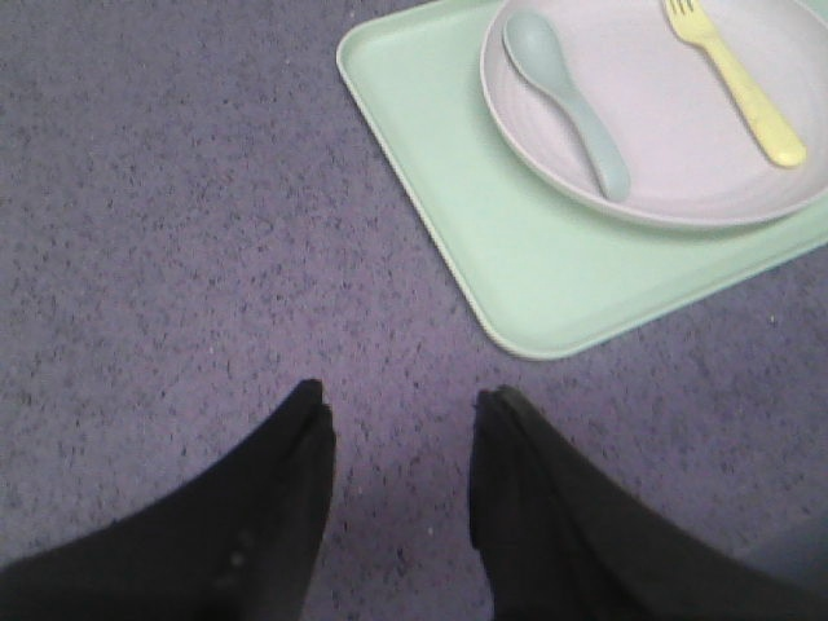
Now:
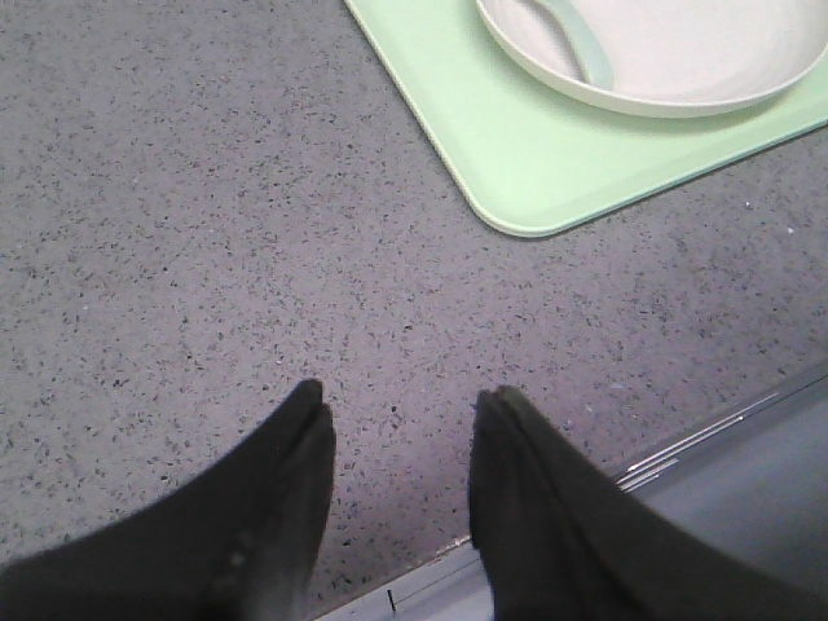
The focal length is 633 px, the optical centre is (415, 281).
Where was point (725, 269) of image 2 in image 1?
[748, 394]
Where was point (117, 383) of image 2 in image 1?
hidden
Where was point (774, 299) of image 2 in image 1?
[799, 429]
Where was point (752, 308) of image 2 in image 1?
[776, 439]
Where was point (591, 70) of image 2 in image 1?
[605, 172]
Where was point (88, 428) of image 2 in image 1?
hidden
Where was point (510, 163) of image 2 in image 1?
[521, 273]
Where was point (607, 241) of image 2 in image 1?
[624, 361]
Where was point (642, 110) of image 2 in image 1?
[658, 219]
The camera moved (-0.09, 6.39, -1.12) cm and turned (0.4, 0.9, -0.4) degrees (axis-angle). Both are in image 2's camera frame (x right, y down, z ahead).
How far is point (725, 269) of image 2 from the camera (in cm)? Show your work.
In image 1: (748, 394)
Lens distortion: small
With the camera's turn undone = (748, 394) rotated by (-0.4, -0.9, 0.4) degrees = (735, 400)
Parallax in y = 400 - 269 = 131 px
Pixels from centre = 400 - 281 = 119 px
Depth = (focal length * move down - pixels from centre * move ahead) / parallax = (633 * 6.39 - 119 * (-1.12)) / 131 = (4044.87 - (-133.28)) / 131 = 4178.15 / 131 = 31.9 cm
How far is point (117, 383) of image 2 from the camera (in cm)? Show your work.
In image 1: hidden, so can't triangulate
Estimated depth: about 29.2 cm
